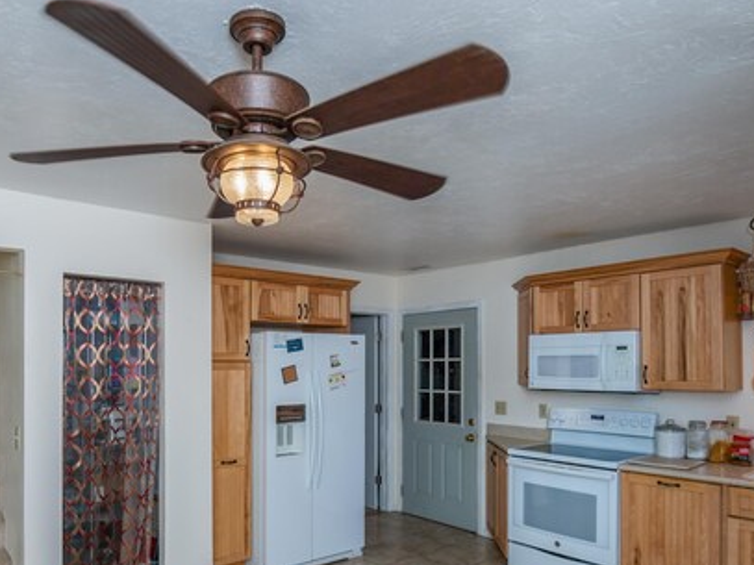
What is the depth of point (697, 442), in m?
3.65
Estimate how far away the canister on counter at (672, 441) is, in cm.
371.1
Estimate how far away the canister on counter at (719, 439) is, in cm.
358.0
